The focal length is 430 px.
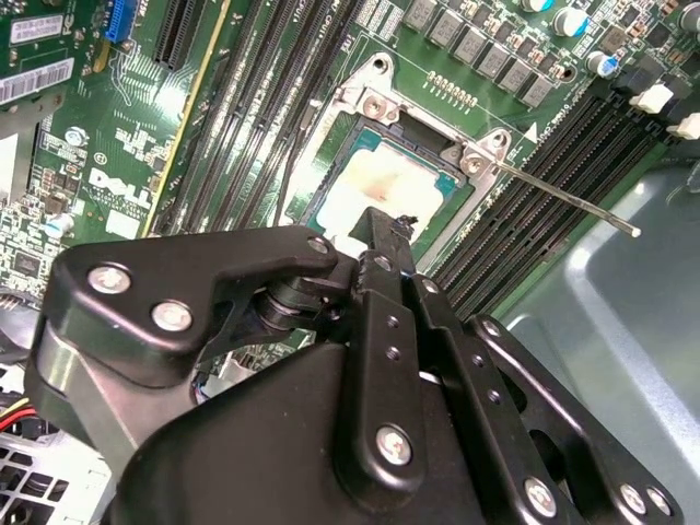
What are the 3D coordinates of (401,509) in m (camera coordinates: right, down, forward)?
(0.008, 0.035, 0.061)

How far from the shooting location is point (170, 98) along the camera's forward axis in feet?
0.542

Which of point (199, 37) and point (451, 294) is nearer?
point (199, 37)

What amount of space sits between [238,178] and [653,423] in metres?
0.174

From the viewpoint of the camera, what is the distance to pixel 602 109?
6.49 inches

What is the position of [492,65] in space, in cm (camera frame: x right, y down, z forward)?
(5.1, -6.9, 15.1)

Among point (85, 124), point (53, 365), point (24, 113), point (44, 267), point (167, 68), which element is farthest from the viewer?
point (44, 267)

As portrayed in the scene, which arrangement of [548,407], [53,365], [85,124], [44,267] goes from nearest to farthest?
[53,365], [548,407], [85,124], [44,267]

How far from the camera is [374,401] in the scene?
0.222 feet

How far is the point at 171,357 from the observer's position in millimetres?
63

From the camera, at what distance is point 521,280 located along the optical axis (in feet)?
0.685

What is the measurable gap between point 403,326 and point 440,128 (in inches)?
3.79

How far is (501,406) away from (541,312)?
134 millimetres

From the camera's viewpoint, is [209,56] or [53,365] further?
[209,56]

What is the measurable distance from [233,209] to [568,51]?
0.471ft

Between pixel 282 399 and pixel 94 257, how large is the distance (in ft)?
0.126

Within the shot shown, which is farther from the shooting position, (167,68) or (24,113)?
(167,68)

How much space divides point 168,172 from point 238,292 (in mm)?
78

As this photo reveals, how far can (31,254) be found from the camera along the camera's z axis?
0.206 meters

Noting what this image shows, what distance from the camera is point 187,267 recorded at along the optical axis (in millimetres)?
79

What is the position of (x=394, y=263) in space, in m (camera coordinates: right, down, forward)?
(0.014, 0.001, 0.133)

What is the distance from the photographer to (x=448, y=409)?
0.087 meters

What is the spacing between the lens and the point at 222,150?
0.174m
